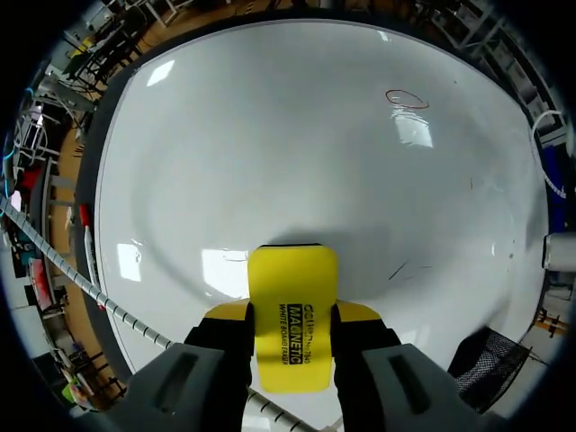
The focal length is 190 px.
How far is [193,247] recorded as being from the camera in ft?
0.46

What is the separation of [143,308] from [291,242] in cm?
17.7

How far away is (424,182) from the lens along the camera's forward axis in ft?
0.43

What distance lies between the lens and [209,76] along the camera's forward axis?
0.15 meters

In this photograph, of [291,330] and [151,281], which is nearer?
[291,330]

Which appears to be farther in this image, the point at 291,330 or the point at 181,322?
the point at 181,322

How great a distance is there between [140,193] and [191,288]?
0.11 m

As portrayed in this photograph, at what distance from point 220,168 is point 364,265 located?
0.13 meters

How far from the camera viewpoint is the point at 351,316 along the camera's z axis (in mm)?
82

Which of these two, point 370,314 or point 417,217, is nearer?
point 370,314

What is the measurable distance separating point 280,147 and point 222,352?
0.14 m

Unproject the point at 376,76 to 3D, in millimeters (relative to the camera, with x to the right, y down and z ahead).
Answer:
(84, -144, 137)

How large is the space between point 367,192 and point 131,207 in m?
0.22

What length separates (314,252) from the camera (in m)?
0.10

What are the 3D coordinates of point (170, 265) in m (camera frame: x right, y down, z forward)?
(-0.108, 0.040, 0.140)

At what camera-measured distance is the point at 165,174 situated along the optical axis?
14.3cm

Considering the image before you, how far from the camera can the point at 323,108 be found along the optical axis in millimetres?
138

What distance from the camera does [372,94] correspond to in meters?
0.14

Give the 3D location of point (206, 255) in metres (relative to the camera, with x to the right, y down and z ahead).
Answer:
(-0.068, 0.028, 0.138)

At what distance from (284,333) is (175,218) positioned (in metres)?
0.12

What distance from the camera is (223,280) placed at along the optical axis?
13.7 centimetres
